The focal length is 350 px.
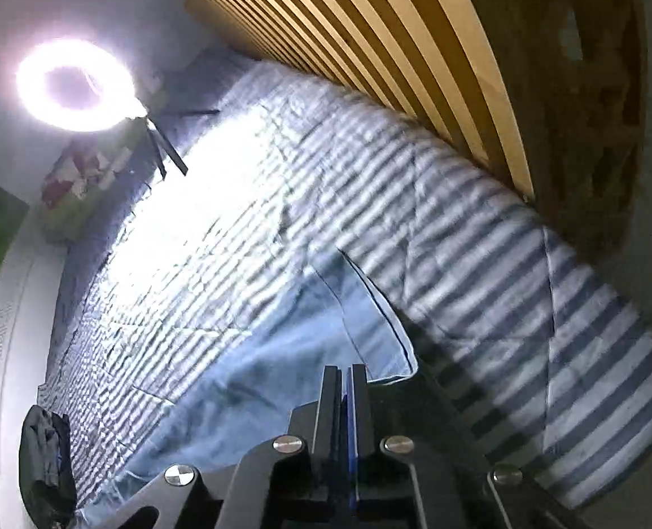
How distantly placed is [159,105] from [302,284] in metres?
1.430

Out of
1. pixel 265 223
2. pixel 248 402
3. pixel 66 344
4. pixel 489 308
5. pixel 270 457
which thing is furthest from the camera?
pixel 66 344

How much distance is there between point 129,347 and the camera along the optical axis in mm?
540

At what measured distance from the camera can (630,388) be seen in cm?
13.3

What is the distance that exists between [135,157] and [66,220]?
608 millimetres

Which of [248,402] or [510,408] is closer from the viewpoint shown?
[510,408]

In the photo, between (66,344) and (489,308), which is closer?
(489,308)

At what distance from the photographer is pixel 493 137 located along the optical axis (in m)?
0.252

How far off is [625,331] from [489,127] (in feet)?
0.612

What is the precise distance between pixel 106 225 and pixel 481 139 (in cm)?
122.8

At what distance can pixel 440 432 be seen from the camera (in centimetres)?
17.9

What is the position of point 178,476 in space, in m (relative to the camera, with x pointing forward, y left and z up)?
(0.061, 0.033, -0.047)

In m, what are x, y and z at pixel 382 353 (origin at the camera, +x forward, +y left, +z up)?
(0.231, -0.039, -0.061)

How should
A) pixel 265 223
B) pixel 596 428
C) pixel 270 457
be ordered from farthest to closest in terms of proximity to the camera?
pixel 265 223
pixel 596 428
pixel 270 457

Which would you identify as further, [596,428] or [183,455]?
[183,455]

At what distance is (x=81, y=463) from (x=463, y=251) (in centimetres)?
88.0

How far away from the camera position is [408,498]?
6.0 centimetres

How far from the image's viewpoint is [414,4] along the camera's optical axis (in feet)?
0.585

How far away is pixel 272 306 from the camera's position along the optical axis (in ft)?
1.134

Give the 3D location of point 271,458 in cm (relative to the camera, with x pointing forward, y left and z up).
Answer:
(6.9, 1.3, -4.4)

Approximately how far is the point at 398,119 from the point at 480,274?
218mm

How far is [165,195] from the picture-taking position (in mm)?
728

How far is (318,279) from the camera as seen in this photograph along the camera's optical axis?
12.39 inches
